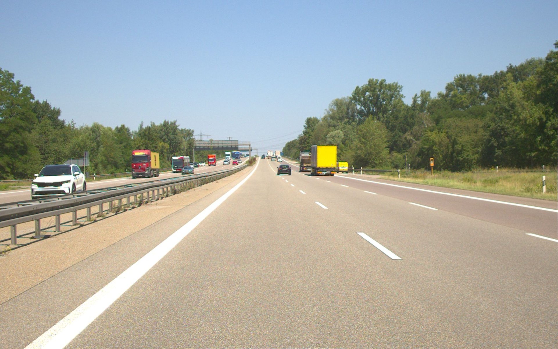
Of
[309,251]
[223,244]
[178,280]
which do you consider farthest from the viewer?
[223,244]

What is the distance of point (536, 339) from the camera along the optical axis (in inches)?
344

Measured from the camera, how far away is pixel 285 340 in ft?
28.1

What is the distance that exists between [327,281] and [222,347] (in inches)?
183

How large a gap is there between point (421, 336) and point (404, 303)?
1983 millimetres

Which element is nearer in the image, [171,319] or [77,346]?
[77,346]

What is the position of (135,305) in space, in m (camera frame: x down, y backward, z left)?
(1.43, -10.62, 1.51)

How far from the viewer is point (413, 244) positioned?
62.4ft

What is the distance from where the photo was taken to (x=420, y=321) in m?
9.72

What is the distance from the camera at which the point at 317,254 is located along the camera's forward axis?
16.4m

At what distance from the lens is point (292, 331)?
8987 mm

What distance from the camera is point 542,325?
9.56 meters

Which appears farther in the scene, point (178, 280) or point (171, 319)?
point (178, 280)

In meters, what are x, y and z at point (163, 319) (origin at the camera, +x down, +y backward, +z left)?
(1.43, -9.64, 1.10)

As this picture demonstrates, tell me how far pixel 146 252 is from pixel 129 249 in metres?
0.61

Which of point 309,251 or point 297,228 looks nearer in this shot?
point 309,251

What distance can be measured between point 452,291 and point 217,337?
13.6 feet

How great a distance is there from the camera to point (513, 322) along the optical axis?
9541 mm

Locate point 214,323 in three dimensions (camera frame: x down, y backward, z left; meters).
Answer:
(1.43, -9.42, 0.60)

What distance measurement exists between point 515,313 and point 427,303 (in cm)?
103

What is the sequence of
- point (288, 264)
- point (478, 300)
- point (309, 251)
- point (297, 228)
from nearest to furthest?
1. point (478, 300)
2. point (288, 264)
3. point (309, 251)
4. point (297, 228)

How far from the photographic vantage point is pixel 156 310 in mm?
10193

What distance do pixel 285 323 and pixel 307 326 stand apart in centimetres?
27
